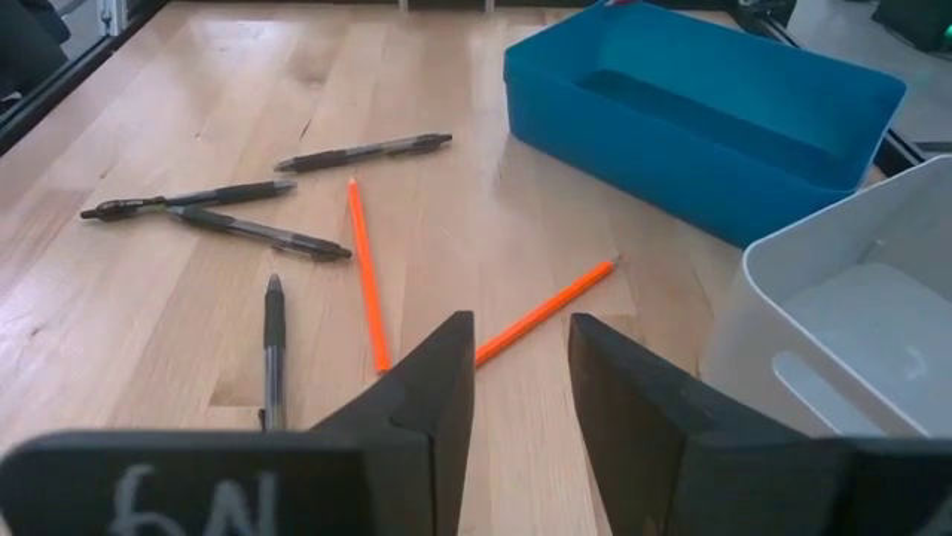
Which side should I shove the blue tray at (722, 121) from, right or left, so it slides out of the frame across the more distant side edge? Right.
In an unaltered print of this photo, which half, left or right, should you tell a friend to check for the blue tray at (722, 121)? Right.
